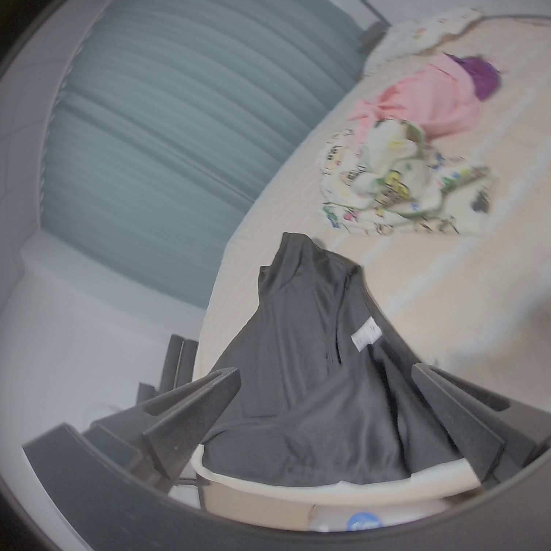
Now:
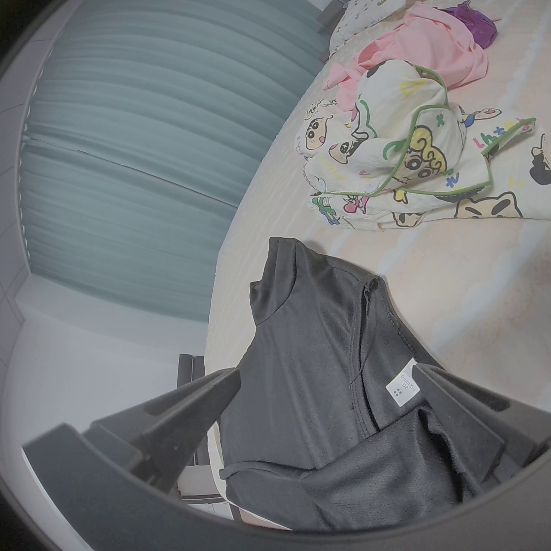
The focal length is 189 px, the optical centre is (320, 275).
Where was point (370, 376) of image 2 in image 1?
[342, 330]
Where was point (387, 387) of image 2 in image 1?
[352, 337]
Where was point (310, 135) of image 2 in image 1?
[330, 157]
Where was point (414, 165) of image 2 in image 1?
[389, 194]
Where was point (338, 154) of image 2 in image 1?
[345, 178]
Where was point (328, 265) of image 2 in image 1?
[326, 256]
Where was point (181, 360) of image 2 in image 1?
[172, 340]
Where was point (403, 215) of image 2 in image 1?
[381, 225]
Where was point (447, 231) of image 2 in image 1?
[408, 240]
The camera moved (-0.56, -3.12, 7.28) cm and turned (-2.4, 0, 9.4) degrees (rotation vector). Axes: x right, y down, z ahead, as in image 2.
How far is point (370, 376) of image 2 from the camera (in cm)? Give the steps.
Match in image 1: (342, 330)
Lens distortion: too large to triangulate
Depth ≈ 13.9 cm
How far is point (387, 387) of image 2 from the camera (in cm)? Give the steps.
Match in image 1: (352, 337)
Lens distortion: too large to triangulate
Depth ≈ 12.6 cm
